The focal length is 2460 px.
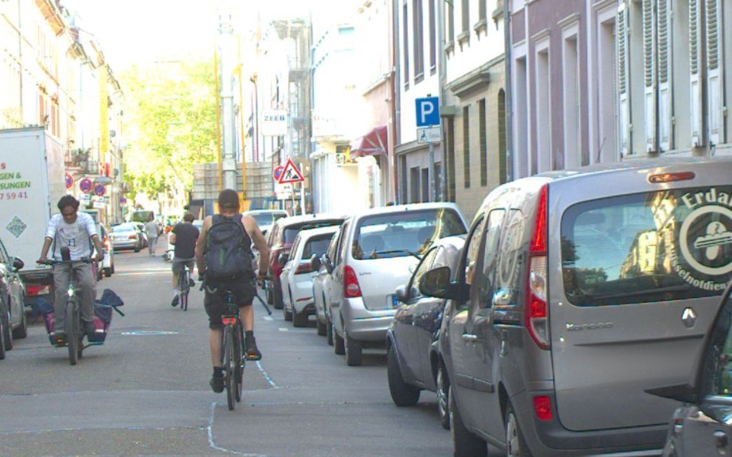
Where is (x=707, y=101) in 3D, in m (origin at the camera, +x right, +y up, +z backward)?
(3.74, 1.38, -27.02)

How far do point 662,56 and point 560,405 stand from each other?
17743mm

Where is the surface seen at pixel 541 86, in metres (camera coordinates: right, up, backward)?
(2.87, 2.31, -40.28)

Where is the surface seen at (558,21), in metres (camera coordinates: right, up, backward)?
(2.94, 3.15, -37.61)

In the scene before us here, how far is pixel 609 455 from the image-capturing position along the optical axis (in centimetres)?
1230

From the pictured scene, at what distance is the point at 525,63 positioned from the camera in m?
41.9

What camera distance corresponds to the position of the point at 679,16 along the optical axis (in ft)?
91.9

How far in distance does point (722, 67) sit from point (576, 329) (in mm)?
13468

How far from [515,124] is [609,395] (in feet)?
102

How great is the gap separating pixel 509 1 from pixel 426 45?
16.4 m

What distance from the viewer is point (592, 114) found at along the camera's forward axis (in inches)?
1369

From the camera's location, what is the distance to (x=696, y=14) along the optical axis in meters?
27.1

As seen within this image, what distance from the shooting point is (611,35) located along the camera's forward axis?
1283 inches

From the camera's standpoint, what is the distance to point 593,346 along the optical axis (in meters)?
12.4

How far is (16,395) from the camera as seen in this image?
21.7 meters

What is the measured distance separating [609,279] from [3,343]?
14.6 meters

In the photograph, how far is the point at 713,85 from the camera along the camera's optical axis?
26.6 metres
